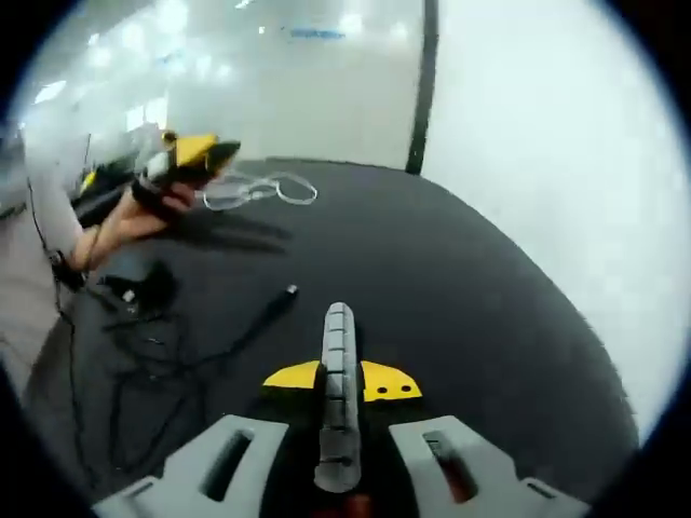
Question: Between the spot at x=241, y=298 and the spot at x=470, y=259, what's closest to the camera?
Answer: Going with the spot at x=241, y=298.

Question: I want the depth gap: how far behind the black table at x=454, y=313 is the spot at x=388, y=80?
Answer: Approximately 0.458m.

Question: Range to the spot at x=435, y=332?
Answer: I'd say 0.176m.

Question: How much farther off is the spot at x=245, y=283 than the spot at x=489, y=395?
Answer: 0.071m more distance.

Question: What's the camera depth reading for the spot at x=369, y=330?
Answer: That's 0.172m.

